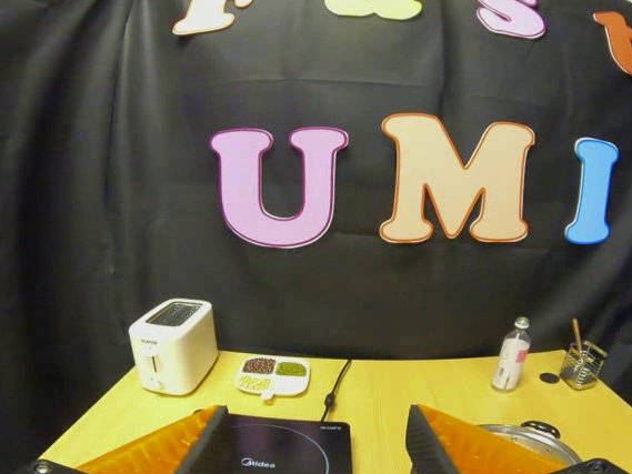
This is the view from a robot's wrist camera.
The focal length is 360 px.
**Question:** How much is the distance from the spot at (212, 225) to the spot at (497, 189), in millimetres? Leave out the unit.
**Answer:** 642

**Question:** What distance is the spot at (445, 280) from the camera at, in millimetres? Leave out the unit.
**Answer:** 740

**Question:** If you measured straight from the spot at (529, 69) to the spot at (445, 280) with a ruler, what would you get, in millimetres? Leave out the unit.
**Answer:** 604

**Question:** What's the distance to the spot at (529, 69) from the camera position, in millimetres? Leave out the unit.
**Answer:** 632

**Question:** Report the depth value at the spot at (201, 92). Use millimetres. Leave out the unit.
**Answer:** 766

